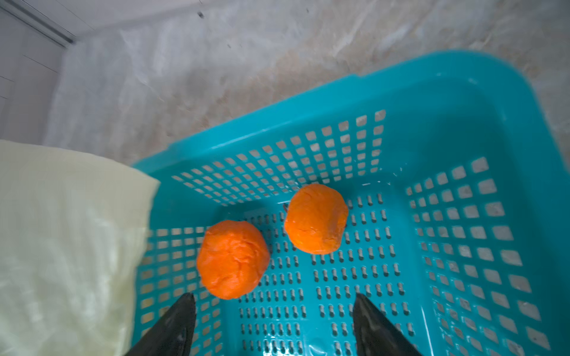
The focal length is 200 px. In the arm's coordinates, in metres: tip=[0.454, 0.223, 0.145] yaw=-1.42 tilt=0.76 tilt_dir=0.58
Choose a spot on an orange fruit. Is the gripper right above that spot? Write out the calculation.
Orange fruit: pixel (232, 261)
Going straight down, the gripper lands at: (317, 265)
Offset right in the image ≈ -0.067 m
Offset up in the image ≈ 0.007 m
Image right, in the arm's axes = (cos(yaw), sin(yaw)) = (cos(-1.42), sin(-1.42)) = (0.150, -0.989)
Image up, in the arm's axes = (-sin(yaw), cos(yaw)) = (0.989, 0.150)
Move = offset right × image right + offset up × image up = -0.067 × (0.150, -0.989) + 0.007 × (0.989, 0.150) = (-0.003, 0.067) m
New position = tip + move = (0.454, 0.223) + (-0.003, 0.067) = (0.451, 0.290) m
Distance to move = √((-0.003)² + 0.067²) = 0.067 m
Lined up (within 0.02 m)? 0.067 ≥ 0.02, so no
